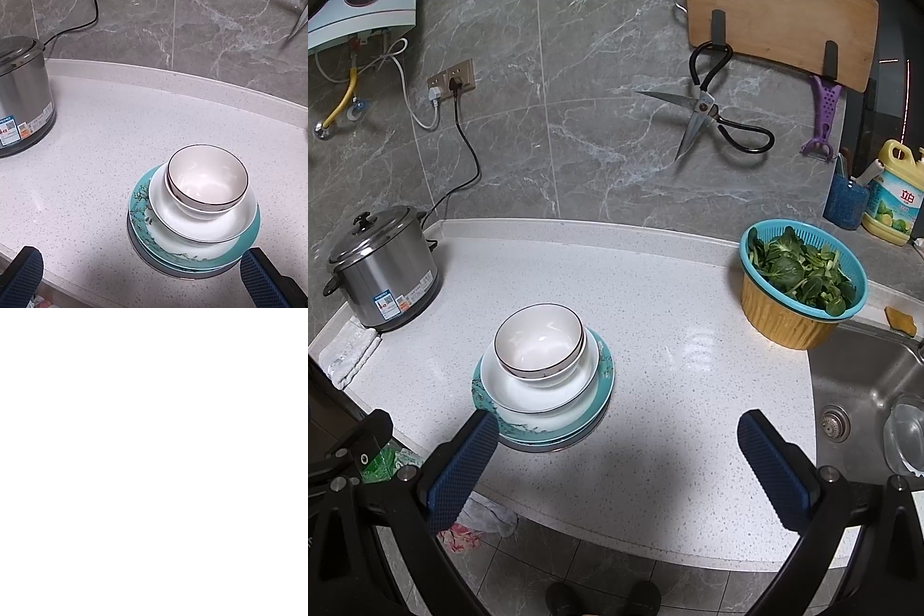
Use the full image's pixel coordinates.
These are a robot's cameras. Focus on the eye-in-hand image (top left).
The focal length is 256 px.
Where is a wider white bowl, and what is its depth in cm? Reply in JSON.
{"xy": [214, 230], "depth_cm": 43.1}
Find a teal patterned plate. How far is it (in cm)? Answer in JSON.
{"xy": [144, 221], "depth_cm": 43.6}
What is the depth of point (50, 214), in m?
0.515
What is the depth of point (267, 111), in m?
0.748
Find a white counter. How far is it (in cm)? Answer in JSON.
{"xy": [87, 146], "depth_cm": 65.9}
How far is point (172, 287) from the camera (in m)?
0.412
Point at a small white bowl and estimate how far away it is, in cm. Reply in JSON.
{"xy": [206, 178], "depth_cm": 45.6}
